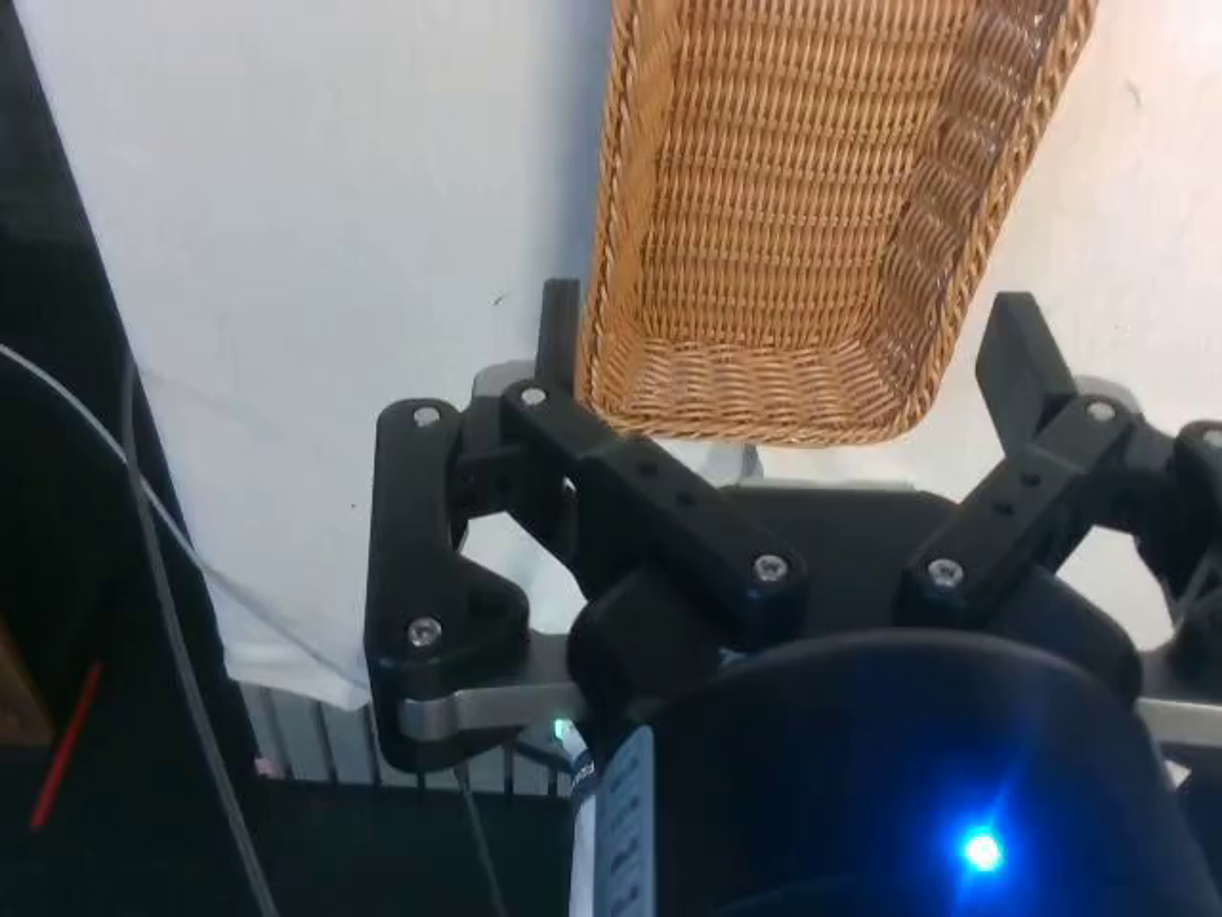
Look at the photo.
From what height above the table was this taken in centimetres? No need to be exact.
53
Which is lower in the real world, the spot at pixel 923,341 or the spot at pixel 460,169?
spot at pixel 460,169
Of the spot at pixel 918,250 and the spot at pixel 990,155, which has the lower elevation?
spot at pixel 918,250
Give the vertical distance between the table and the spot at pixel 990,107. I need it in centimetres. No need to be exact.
4
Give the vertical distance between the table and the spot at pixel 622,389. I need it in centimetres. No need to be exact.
5
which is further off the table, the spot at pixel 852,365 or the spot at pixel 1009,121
spot at pixel 1009,121
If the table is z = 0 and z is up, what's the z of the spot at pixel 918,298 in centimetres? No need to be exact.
3
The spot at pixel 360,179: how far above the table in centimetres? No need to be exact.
0
